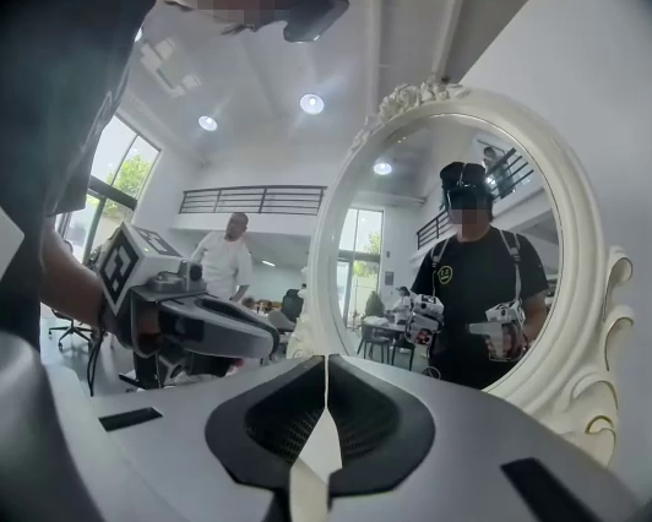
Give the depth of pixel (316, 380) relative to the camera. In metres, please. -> It's 0.095 metres away.
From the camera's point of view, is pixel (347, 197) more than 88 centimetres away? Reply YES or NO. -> NO
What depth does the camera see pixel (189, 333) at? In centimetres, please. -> 11.8 centimetres or so.
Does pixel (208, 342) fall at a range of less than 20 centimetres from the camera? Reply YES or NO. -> YES
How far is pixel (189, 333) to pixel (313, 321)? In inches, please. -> Somewhere around 12.6 inches.
